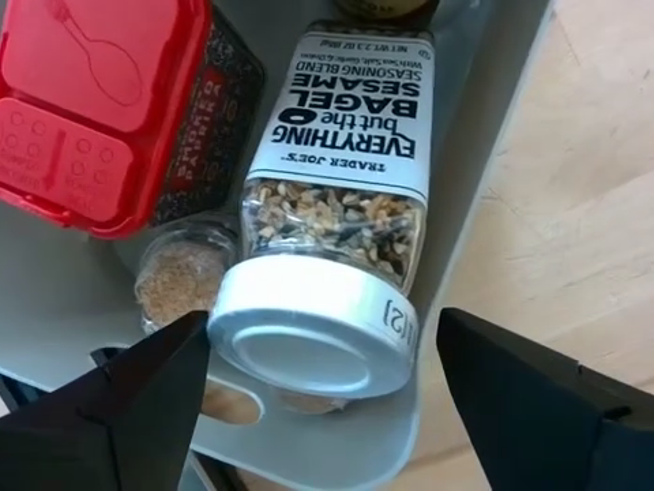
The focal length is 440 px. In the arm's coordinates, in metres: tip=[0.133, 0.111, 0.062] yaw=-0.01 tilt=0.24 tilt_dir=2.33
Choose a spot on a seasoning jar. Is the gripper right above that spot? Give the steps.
Seasoning jar: at (315, 326)
Where the gripper would land: (325, 326)
Offset right in the picture ≈ 0.000 m
Offset up in the picture ≈ 0.009 m
Picture right, in the arm's axes = (cos(yaw), sin(yaw)) = (cos(-0.01), sin(-0.01)) = (1.000, -0.010)
Picture up, in the arm's axes = (-sin(yaw), cos(yaw)) = (0.010, 1.000)
Move = offset right * picture right + offset up * picture up = 0.000 * (1.000, -0.010) + 0.009 * (0.010, 1.000) = (0.000, 0.009) m
New position = tip + move = (0.133, 0.111) + (0.000, 0.009) = (0.133, 0.120) m
Length of the move = sqrt(0.000^2 + 0.009^2) = 0.009 m
Lined up (within 0.02 m)? 0.009 < 0.02, so yes
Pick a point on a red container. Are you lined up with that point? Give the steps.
Red container: at (127, 81)
Where the gripper would land: (325, 326)
Offset right in the picture ≈ -0.046 m
Offset up in the picture ≈ 0.060 m
Picture right, in the arm's axes = (cos(yaw), sin(yaw)) = (cos(-0.01), sin(-0.01)) = (1.000, -0.010)
Picture up, in the arm's axes = (-sin(yaw), cos(yaw)) = (0.010, 1.000)
Move = offset right * picture right + offset up * picture up = -0.046 * (1.000, -0.010) + 0.060 * (0.010, 1.000) = (-0.045, 0.060) m
New position = tip + move = (0.133, 0.111) + (-0.045, 0.060) = (0.088, 0.171) m
Length of the move = sqrt((-0.045)^2 + 0.060^2) = 0.075 m
Lined up (within 0.02 m)? 0.075 >= 0.02, so no
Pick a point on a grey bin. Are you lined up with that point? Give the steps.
Grey bin: at (30, 281)
Where the gripper would land: (325, 326)
Offset right in the picture ≈ -0.100 m
Offset up in the picture ≈ 0.003 m
Picture right, in the arm's axes = (cos(yaw), sin(yaw)) = (cos(-0.01), sin(-0.01)) = (1.000, -0.010)
Picture up, in the arm's axes = (-sin(yaw), cos(yaw)) = (0.010, 1.000)
Move = offset right * picture right + offset up * picture up = -0.100 * (1.000, -0.010) + 0.003 * (0.010, 1.000) = (-0.100, 0.004) m
New position = tip + move = (0.133, 0.111) + (-0.100, 0.004) = (0.033, 0.115) m
Length of the move = sqrt((-0.100)^2 + 0.004^2) = 0.100 m
Lined up (within 0.02 m)? 0.100 >= 0.02, so no
